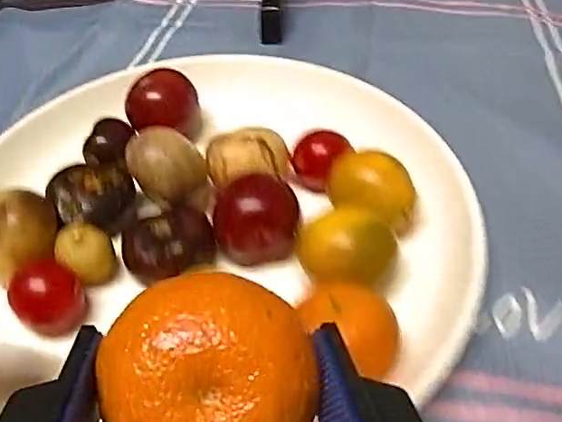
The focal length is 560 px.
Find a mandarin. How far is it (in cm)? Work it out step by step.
Location: (206, 365)
Endpoints: (97, 381), (318, 381)
Size in pixels = 318 - 97 = 221 px
Real size ~ 4.3 cm
Distance = focal length * real size / size in pixels = 560 * 4.3 / 221 = 10.9 cm
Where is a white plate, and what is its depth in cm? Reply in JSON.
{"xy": [437, 283], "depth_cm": 21.4}
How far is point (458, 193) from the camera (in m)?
0.229
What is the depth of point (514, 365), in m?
0.193
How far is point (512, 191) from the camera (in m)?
0.257
